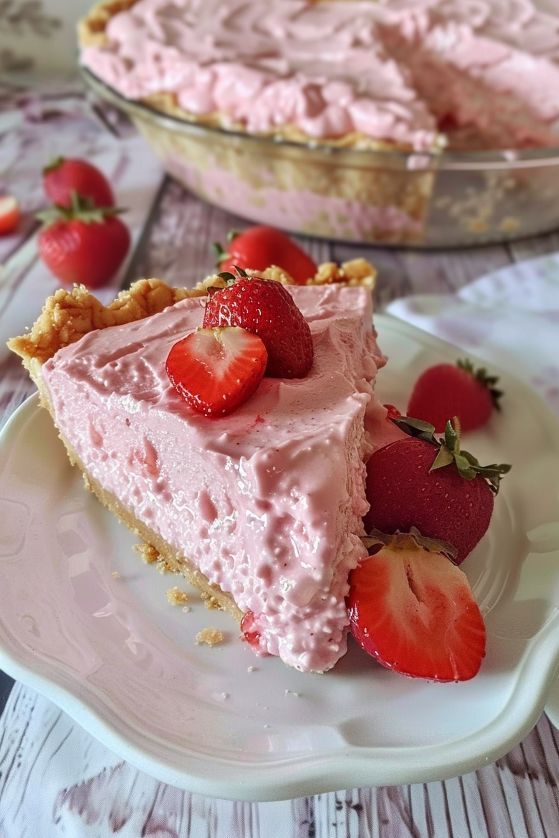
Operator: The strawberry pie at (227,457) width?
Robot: 107 millimetres
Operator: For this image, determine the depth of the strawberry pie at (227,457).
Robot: 283 millimetres
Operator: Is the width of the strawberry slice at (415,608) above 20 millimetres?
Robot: yes
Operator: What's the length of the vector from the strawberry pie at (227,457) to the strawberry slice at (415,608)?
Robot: 56 millimetres
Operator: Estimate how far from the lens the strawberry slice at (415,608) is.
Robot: 279 millimetres
